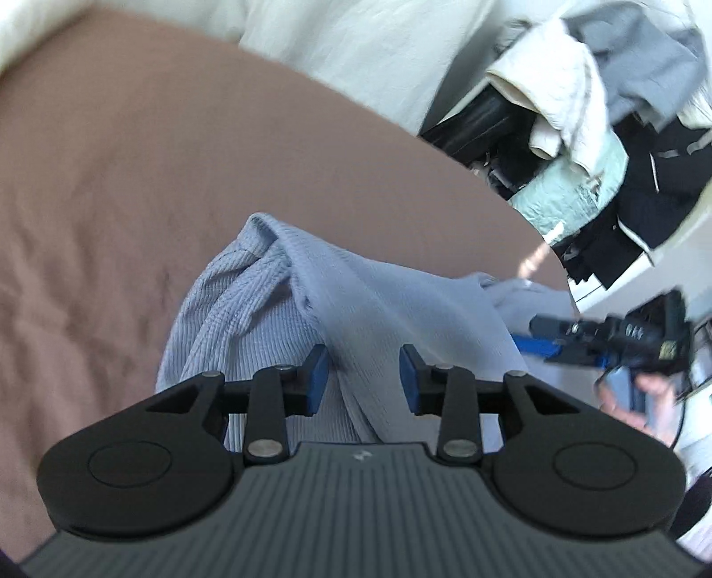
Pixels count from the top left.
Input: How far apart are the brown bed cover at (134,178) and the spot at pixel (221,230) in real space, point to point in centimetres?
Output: 7.9 cm.
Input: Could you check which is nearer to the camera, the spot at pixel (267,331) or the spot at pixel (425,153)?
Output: The spot at pixel (267,331).
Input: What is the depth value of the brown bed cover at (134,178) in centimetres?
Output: 19.1 cm.
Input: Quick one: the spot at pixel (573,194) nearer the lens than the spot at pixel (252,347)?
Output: No.
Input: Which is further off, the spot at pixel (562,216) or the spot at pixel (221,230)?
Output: The spot at pixel (562,216).
